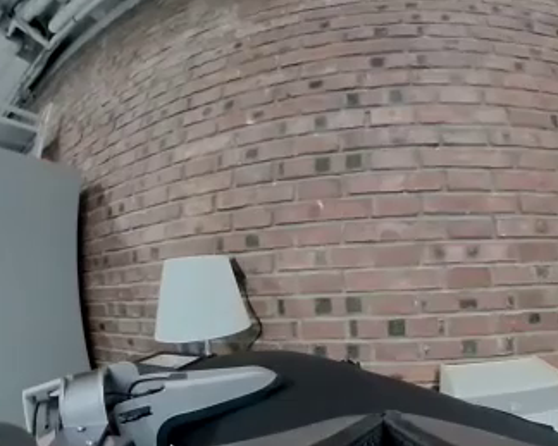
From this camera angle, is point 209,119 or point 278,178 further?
point 209,119

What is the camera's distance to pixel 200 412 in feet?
0.488

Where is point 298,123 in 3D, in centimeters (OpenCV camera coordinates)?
(4.3, -27.2, 73.0)

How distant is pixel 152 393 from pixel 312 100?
29.13 inches

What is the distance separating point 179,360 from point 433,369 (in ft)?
2.313

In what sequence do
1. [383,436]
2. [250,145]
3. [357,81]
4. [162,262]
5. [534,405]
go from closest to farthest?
[383,436] < [534,405] < [357,81] < [250,145] < [162,262]

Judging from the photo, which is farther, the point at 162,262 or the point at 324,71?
the point at 162,262

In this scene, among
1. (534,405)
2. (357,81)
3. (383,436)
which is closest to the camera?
(383,436)

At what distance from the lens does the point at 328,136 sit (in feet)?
2.250

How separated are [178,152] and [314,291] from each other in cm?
63.5

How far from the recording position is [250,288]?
0.714 metres

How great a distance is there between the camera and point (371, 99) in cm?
65.5

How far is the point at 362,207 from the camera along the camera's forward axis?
2.017ft

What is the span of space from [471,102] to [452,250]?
0.400 m

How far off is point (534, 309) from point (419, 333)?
30.3 cm

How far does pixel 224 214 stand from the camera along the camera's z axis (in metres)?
0.782

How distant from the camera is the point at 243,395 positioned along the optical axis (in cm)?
15.7

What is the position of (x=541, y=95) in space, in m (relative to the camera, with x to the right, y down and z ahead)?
(0.644, -0.407, 0.458)

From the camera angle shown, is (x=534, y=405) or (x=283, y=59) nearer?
(x=534, y=405)

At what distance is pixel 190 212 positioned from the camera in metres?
0.841

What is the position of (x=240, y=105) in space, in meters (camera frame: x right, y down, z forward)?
(-0.128, -0.351, 0.827)

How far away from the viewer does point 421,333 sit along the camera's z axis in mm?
502

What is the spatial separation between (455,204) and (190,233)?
2.424ft
